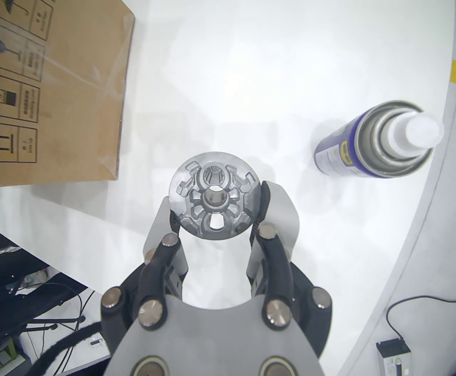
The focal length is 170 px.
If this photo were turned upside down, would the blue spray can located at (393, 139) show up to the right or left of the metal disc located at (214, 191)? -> Left
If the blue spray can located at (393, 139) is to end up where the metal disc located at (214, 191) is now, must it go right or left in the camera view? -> Left
